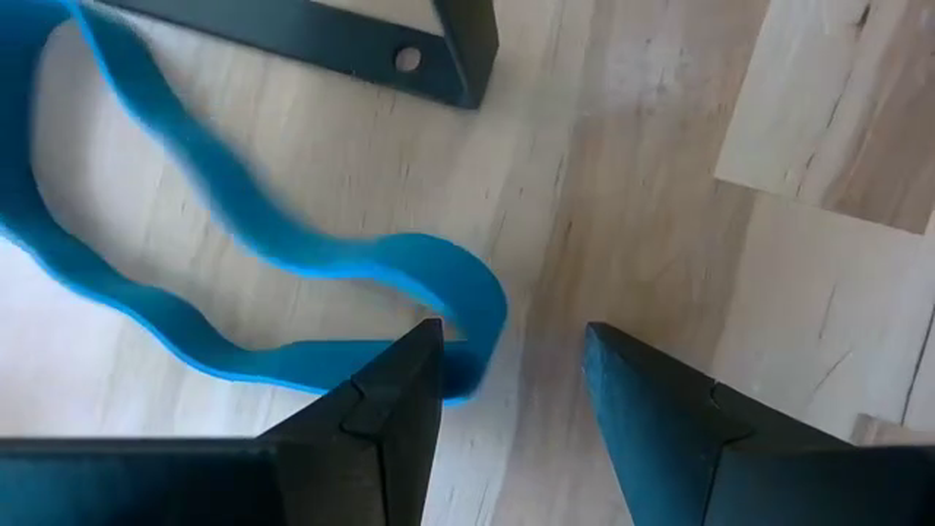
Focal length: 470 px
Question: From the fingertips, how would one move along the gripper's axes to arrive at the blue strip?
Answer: 0.024 metres left / 0.019 metres up / 0.007 metres forward.

